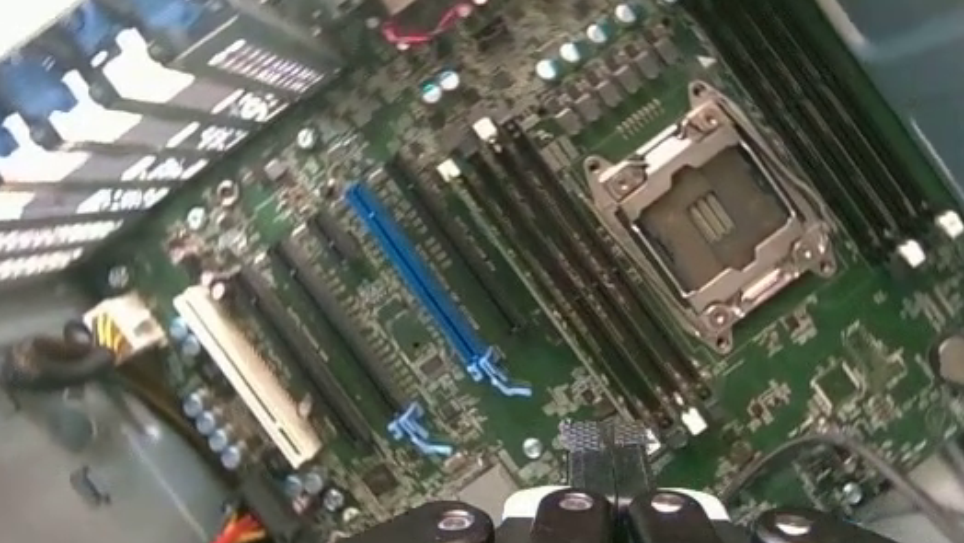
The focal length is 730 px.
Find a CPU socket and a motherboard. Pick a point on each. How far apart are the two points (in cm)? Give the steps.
CPU socket: at (714, 214), depth ≈ 31.9 cm
Motherboard: at (620, 196), depth ≈ 31.3 cm
Offset in the image plane ≈ 4.2 cm
Depth offset = 31.9 - 31.3 = 0.6 cm
Straight-line distance = √(offset in the image plane² + depth offset²) = √(4.2² + 0.6²) = 4.2 cm
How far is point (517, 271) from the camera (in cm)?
29.3
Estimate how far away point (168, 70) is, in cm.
21.4
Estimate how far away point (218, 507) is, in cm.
30.2
